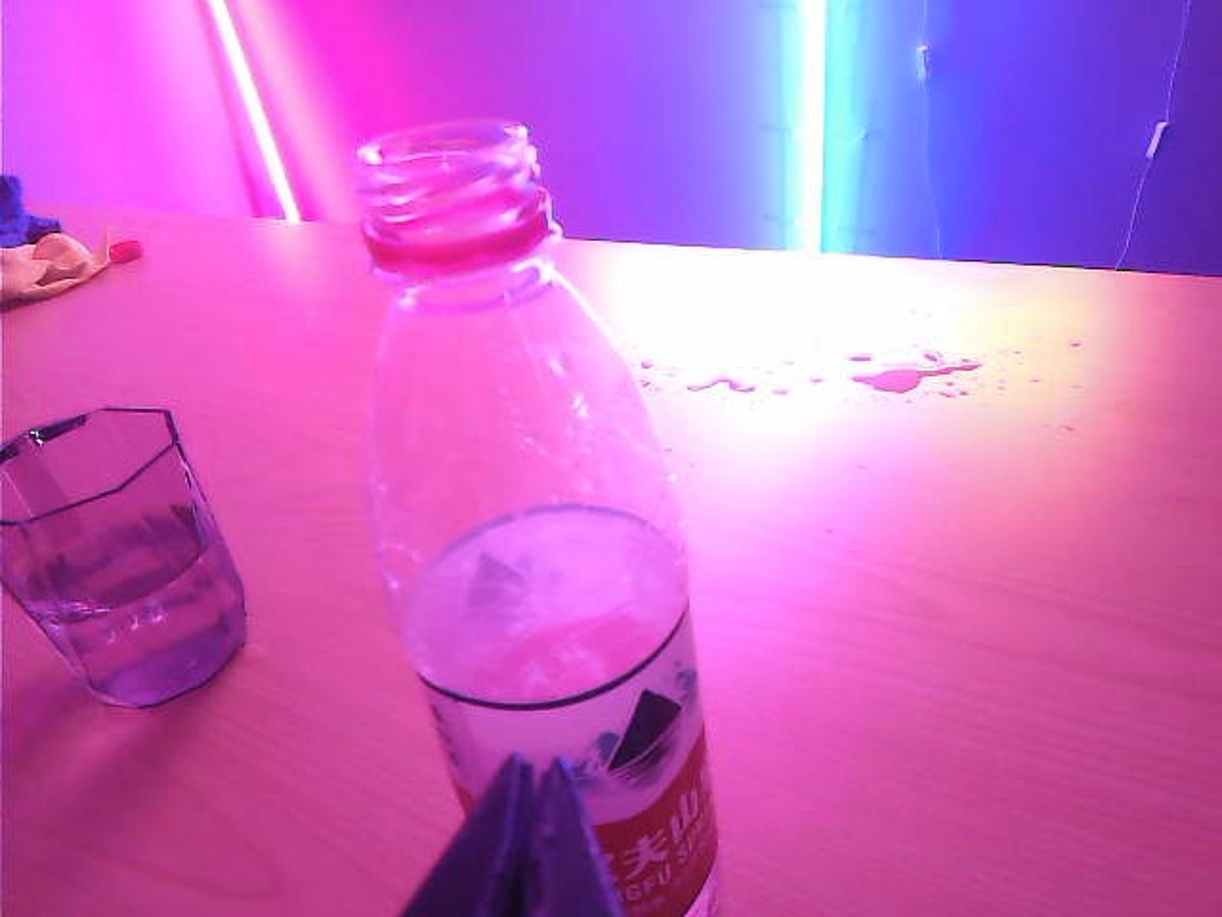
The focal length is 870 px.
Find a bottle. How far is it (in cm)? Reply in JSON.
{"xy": [526, 554], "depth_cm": 16.6}
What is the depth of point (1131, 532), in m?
0.377
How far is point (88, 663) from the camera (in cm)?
33.5
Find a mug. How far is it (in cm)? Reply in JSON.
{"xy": [121, 554], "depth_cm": 31.7}
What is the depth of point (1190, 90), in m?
1.452
